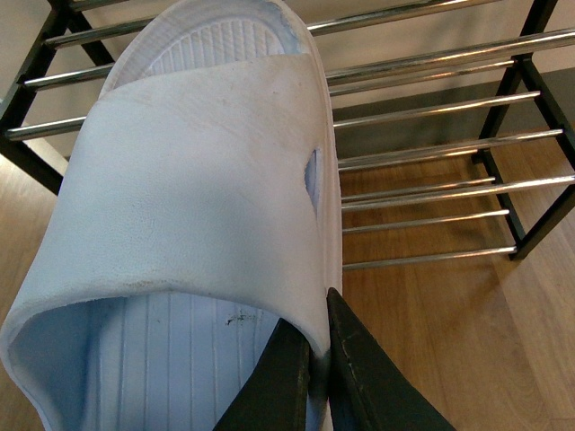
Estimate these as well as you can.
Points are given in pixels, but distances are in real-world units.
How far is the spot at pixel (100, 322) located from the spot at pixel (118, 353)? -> Approximately 1.2 centimeters.
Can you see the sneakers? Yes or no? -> No.
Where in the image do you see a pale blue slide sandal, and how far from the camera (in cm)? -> (190, 216), 7.6 centimeters
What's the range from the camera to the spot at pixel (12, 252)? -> Approximately 63.4 centimeters.
